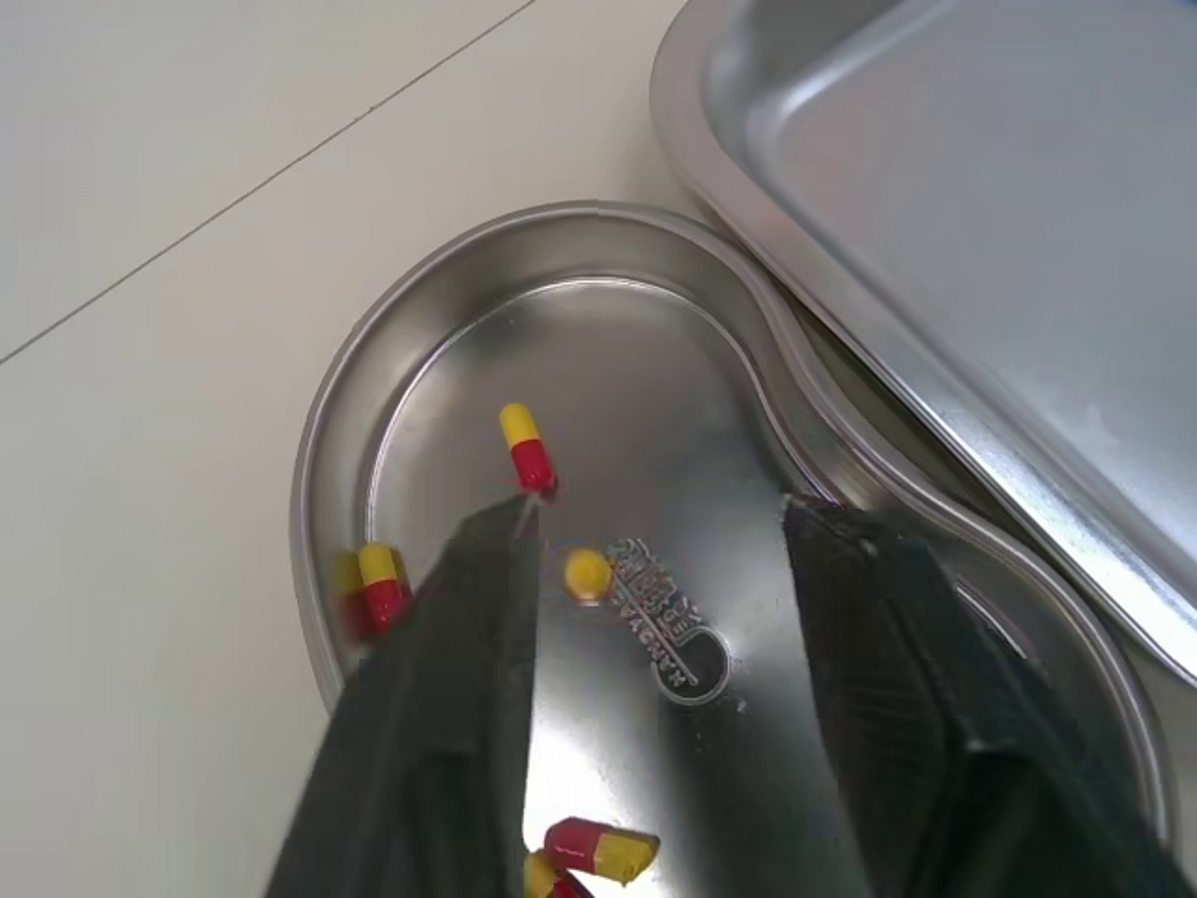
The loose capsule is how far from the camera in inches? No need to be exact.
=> 6 inches
